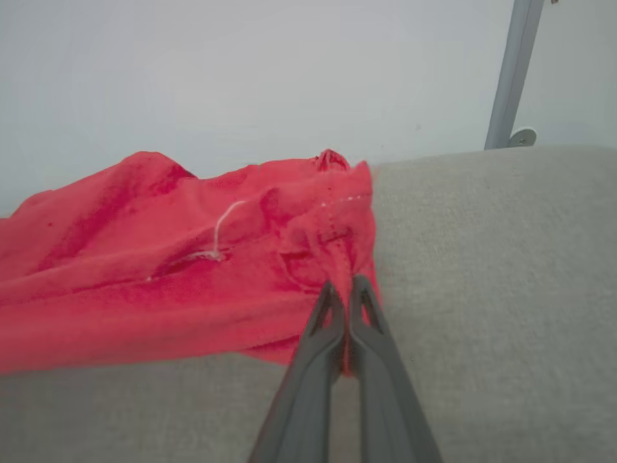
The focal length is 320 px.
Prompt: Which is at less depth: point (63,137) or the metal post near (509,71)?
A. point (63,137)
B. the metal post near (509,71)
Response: B. the metal post near (509,71)

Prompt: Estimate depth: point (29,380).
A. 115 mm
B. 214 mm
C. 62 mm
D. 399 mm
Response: B. 214 mm

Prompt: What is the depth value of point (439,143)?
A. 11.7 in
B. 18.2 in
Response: B. 18.2 in

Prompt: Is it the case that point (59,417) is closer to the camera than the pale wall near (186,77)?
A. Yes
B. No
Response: A. Yes

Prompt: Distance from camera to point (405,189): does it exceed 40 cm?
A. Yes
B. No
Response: B. No

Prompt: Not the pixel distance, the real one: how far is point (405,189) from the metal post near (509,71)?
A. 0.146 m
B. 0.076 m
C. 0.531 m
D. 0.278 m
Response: D. 0.278 m

